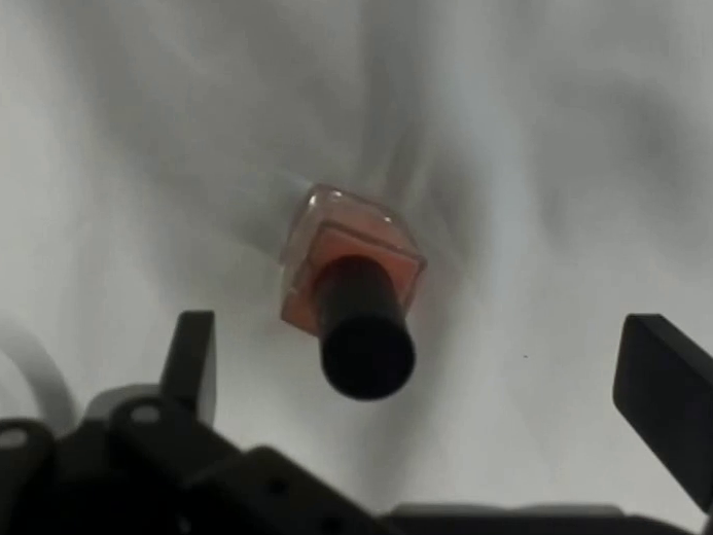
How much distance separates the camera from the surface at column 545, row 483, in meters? It's 0.243 meters away.
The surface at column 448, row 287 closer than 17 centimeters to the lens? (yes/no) no
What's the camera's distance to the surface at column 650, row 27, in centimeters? Estimated at 20.1 centimeters.
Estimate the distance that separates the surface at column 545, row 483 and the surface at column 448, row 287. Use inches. Roughly 2.8 inches.
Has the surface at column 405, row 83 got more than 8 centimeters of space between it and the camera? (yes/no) yes
